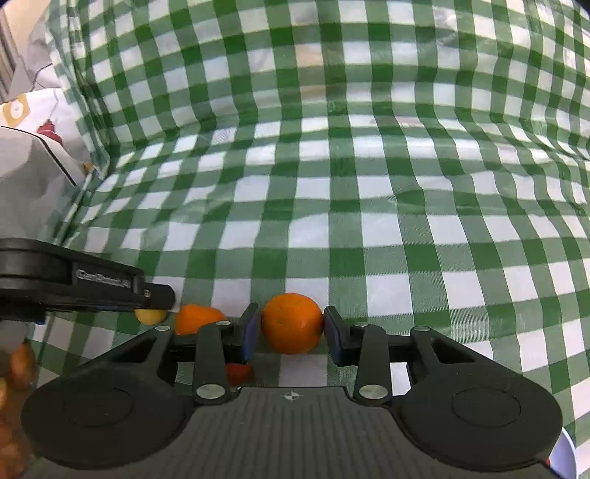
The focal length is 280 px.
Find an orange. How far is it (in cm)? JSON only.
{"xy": [291, 316], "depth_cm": 13.5}
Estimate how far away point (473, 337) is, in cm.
16.0
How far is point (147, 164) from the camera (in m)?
0.347
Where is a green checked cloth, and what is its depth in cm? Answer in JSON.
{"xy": [388, 162], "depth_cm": 27.2}
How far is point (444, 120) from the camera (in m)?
0.302
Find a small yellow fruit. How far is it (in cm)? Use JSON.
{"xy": [146, 316], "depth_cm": 18.7}
